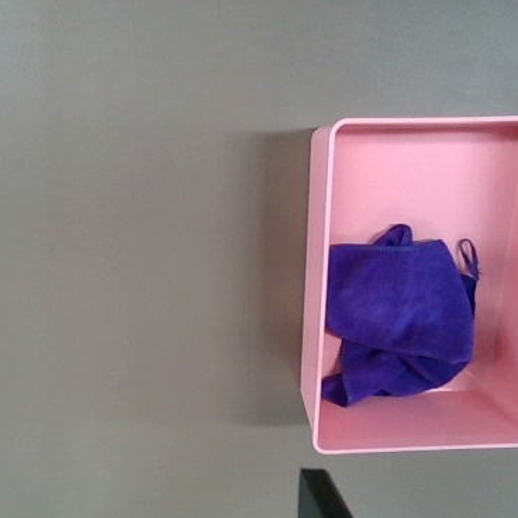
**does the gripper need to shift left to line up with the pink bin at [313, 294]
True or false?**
False

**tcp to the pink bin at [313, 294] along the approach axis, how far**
38.8 centimetres

